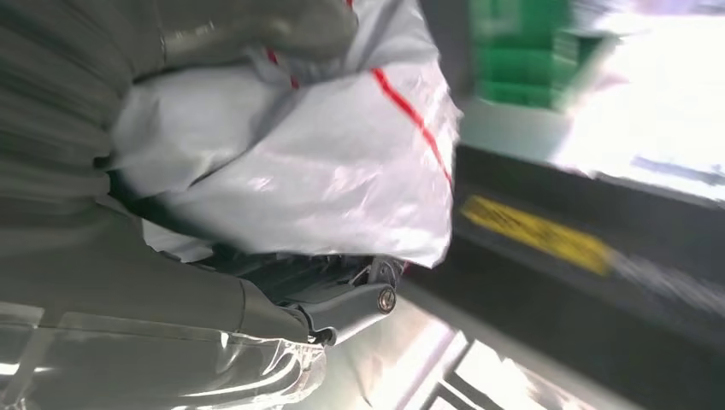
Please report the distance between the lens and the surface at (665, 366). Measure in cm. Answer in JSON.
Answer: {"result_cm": 15.5}
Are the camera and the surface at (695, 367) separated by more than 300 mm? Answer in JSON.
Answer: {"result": false}
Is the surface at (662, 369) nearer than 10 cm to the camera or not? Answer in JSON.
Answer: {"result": false}
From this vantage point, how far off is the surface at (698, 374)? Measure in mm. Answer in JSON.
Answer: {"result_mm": 149}
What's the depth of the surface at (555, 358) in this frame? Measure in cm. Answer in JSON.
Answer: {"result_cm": 17.3}
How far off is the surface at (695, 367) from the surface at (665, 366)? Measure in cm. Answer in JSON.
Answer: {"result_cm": 1.0}
